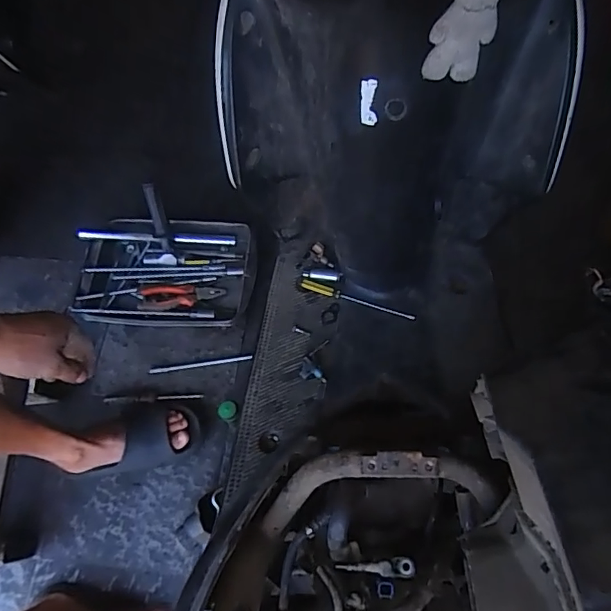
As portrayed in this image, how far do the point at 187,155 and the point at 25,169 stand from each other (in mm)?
364

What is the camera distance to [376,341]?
0.728 metres

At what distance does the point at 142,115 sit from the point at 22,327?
0.845 metres

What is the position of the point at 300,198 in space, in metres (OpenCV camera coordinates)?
(-0.004, -0.157, 0.704)

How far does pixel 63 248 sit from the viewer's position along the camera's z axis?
3.740 ft

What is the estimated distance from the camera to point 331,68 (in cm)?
50.1

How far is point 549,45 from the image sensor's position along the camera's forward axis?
0.481 metres

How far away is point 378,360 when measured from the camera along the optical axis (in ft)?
2.342

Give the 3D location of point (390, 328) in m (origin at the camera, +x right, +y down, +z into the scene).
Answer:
(0.135, 0.035, 0.736)

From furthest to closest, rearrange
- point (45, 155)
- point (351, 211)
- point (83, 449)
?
point (45, 155), point (83, 449), point (351, 211)

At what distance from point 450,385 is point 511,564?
31.4 centimetres

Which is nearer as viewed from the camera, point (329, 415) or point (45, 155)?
point (329, 415)

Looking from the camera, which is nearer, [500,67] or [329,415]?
[500,67]

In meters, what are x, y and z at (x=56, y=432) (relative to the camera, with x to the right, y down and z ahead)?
(-0.405, 0.208, 0.842)

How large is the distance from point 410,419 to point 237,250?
0.591 metres

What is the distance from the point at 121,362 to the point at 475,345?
72.4 centimetres

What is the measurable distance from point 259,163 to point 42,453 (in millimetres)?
620

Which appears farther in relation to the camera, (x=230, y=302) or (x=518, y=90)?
(x=230, y=302)

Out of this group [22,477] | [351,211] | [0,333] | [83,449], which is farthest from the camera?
[22,477]

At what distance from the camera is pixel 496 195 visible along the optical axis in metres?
0.626

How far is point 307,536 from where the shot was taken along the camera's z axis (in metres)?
0.470

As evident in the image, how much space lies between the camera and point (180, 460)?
3.054ft

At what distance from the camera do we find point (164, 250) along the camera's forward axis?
107.8 centimetres
